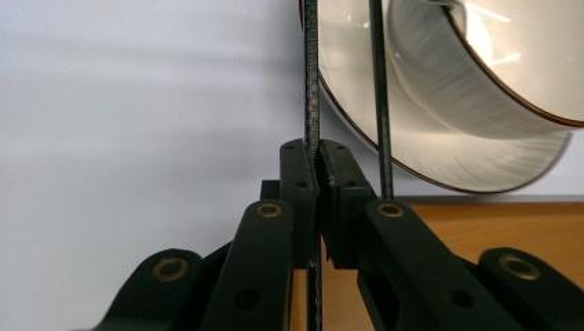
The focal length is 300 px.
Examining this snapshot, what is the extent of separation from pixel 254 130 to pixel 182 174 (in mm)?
41

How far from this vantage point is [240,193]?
0.472 feet

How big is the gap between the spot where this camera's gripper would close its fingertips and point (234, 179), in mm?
48

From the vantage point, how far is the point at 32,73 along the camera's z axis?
0.129m

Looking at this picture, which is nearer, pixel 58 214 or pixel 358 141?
pixel 58 214

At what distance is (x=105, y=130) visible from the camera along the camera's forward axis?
0.133 metres

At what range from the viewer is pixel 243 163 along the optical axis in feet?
0.484

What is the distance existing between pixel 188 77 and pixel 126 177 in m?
0.056

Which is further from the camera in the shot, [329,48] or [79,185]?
[329,48]

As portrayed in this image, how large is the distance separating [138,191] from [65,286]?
4.4 centimetres

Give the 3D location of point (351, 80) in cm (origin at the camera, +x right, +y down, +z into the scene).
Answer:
(3.4, -4.8, 17.0)

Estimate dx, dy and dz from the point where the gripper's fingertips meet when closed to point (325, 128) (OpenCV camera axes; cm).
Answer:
(0.9, -2.8, 5.1)

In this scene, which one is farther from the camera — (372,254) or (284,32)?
(284,32)

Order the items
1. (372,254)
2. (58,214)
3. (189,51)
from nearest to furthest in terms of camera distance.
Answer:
(372,254), (58,214), (189,51)

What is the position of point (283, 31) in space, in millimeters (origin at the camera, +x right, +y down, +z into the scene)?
(-5, -77, 171)

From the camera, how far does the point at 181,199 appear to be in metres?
0.136

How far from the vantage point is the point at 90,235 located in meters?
0.121

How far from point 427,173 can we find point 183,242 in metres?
0.122

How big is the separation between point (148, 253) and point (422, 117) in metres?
0.160

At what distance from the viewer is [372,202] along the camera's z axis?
0.252ft

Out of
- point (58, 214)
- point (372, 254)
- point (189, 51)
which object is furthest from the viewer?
point (189, 51)

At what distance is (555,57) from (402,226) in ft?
0.511

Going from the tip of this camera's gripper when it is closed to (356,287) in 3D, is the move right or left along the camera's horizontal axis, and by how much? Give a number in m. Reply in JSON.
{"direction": "right", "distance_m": 0.021}

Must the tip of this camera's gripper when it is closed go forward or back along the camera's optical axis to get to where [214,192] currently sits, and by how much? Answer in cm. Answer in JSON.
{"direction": "forward", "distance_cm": 2.7}

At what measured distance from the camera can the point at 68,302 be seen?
11.2cm

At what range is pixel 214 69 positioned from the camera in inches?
6.07

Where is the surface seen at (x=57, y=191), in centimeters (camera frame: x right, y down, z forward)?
(-9.7, 1.0, 12.2)
